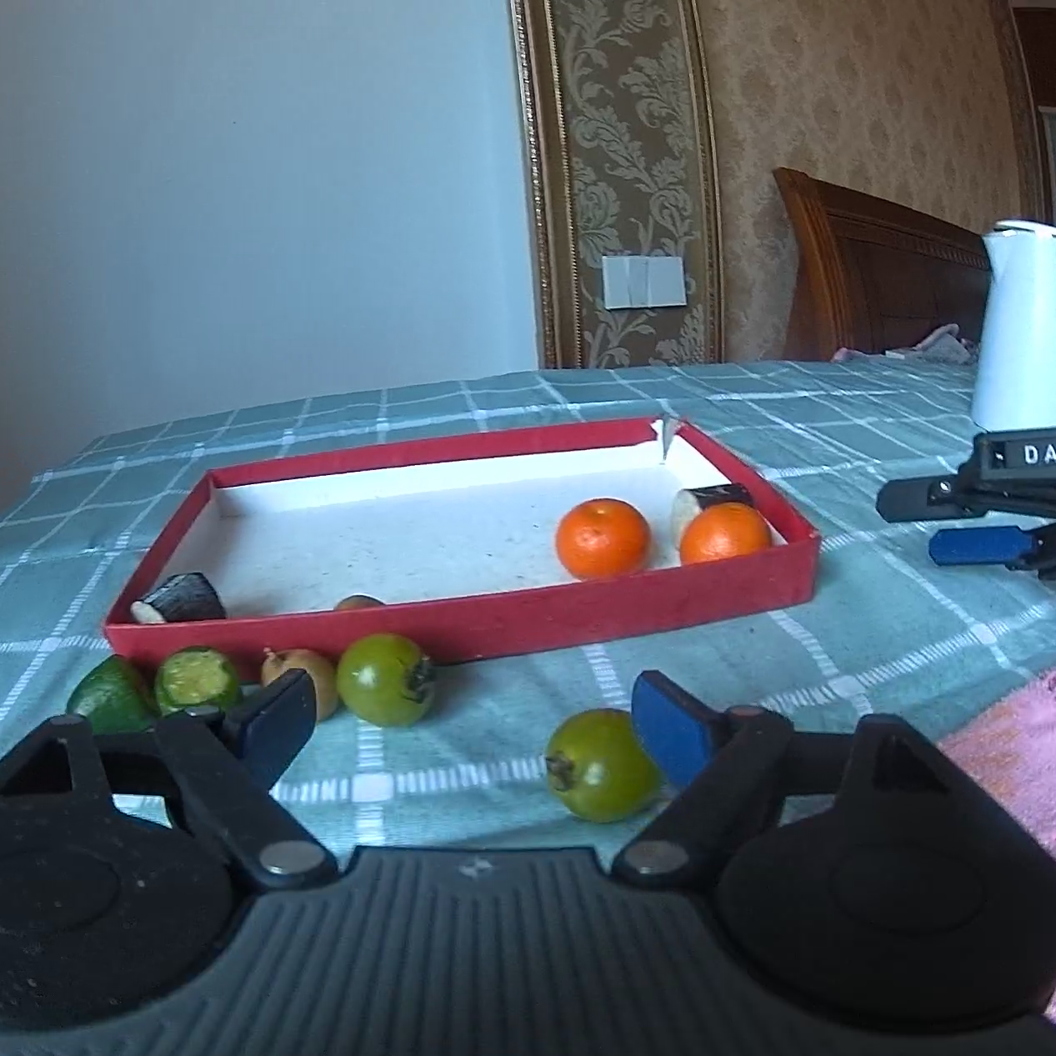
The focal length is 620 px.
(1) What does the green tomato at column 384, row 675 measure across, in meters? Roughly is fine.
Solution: 0.03 meters, roughly.
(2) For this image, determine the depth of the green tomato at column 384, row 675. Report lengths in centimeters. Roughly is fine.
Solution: The depth is 20 centimeters.
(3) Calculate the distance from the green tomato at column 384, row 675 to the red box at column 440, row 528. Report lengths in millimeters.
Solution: Somewhere around 160 millimeters.
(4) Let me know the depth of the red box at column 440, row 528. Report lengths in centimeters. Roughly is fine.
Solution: I'd say 35 centimeters.
